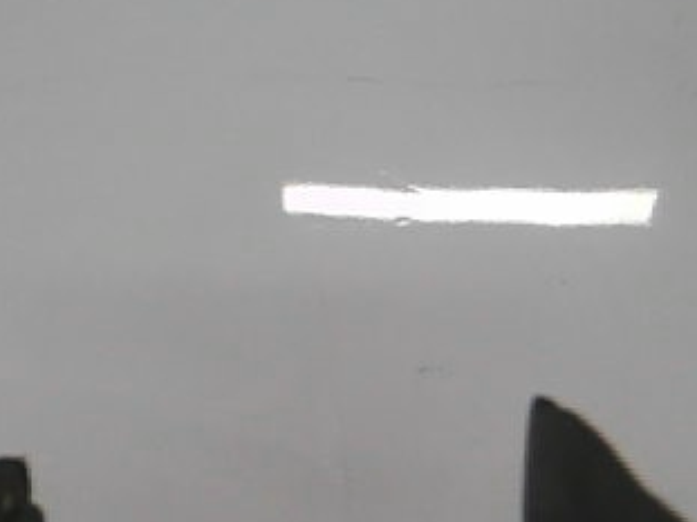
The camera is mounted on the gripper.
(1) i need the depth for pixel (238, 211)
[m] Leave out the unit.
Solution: 0.381
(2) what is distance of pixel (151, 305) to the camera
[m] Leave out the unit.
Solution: 0.382
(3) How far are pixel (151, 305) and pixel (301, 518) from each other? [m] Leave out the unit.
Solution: 0.090
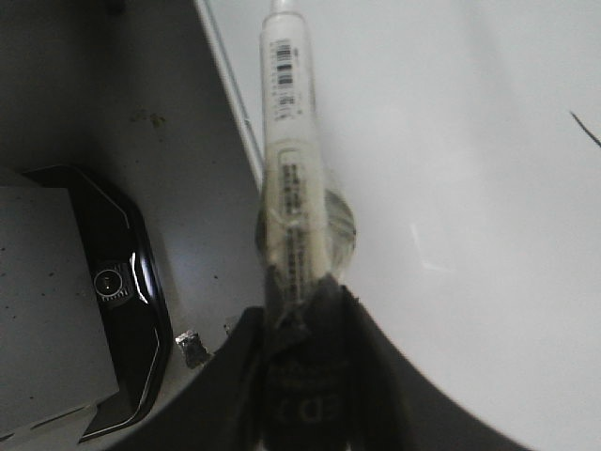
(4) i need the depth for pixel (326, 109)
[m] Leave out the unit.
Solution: 0.341
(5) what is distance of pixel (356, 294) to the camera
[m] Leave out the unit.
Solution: 0.329
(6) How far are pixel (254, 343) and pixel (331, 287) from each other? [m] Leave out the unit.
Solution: 0.023
